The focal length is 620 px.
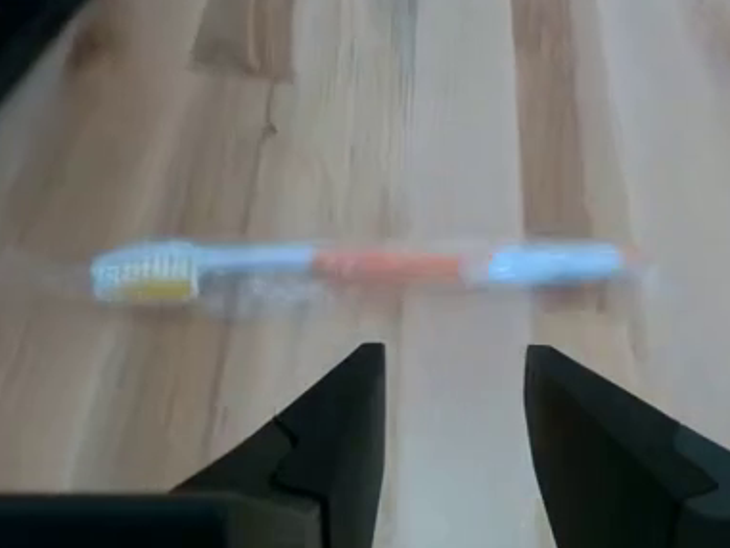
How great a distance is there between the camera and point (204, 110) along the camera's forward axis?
0.23 meters

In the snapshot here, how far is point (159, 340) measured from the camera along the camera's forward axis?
0.19 m

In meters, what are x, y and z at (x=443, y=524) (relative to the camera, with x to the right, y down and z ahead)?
(0.023, 0.071, 0.177)

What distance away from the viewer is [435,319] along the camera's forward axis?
0.674 ft

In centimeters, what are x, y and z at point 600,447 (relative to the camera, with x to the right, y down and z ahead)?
(2.8, 2.1, 7.3)

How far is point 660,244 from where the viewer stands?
23.1 cm

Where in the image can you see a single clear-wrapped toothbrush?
[359,271]

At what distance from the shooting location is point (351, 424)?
2.92 inches

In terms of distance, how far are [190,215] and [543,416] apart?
0.15m

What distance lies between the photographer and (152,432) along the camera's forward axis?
7.06 inches

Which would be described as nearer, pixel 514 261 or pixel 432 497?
pixel 432 497

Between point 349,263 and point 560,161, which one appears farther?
point 560,161

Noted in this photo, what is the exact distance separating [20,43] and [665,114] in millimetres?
254

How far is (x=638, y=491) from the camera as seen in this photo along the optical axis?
0.210ft

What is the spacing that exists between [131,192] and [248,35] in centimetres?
8.5

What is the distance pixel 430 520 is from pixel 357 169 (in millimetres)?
122

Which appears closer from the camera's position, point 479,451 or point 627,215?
point 479,451

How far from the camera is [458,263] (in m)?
0.21
